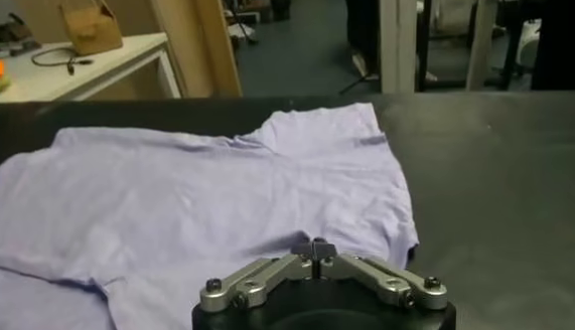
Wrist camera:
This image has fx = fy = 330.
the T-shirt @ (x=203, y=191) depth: 38 centimeters
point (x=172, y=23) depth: 210 centimeters
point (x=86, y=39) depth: 112 centimeters
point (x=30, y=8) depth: 217 centimeters
